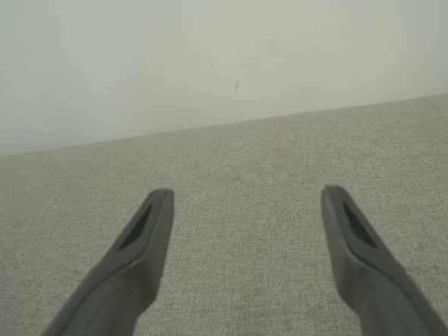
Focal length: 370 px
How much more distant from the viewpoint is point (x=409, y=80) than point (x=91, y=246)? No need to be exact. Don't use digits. two hundred fifty-five millimetres
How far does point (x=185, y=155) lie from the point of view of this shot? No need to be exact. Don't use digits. three hundred eighty-nine millimetres
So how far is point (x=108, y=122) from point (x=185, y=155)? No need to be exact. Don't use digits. three hundred thirty-two millimetres
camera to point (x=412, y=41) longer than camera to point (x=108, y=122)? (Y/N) N
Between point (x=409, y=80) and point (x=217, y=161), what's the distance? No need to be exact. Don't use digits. three hundred sixty millimetres
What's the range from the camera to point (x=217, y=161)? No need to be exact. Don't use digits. three hundred fifty-seven millimetres
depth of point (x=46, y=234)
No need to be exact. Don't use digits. three hundred ten millimetres
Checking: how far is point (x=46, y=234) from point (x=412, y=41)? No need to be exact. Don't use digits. five hundred fourteen millimetres
